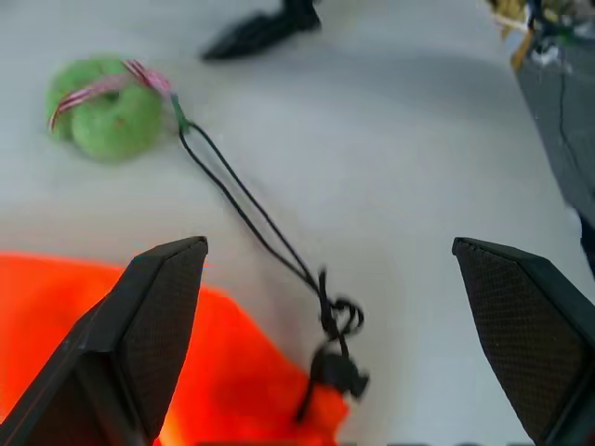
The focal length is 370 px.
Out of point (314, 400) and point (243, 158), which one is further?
point (243, 158)

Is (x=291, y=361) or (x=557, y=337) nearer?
(x=557, y=337)

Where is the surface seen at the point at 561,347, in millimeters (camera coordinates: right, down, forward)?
(46, 21, 63)

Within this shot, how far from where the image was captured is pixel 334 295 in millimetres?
180

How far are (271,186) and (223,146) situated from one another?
4.0 cm

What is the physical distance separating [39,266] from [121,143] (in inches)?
3.13

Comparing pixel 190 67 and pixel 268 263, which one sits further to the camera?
pixel 190 67

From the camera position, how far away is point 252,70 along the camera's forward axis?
0.858 feet

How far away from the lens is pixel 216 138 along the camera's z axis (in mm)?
222

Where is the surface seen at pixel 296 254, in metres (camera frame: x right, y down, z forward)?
(0.000, 0.015, 0.190)

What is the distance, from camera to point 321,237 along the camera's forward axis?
0.198 meters

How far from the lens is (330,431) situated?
0.140 m

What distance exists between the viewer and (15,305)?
140mm

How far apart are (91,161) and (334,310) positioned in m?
0.151

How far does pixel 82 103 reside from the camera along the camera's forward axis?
0.203m

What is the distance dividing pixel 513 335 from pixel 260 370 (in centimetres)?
9.5

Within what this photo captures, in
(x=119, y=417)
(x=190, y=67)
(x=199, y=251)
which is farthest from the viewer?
(x=190, y=67)

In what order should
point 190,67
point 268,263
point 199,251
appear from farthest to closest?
1. point 190,67
2. point 268,263
3. point 199,251

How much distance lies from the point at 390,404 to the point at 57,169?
0.200m

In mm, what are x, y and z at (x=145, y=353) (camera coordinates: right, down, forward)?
(-27, 23, 66)

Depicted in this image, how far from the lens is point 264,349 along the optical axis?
0.487 feet

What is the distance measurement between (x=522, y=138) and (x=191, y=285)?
28.3 cm

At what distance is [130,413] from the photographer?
65 millimetres
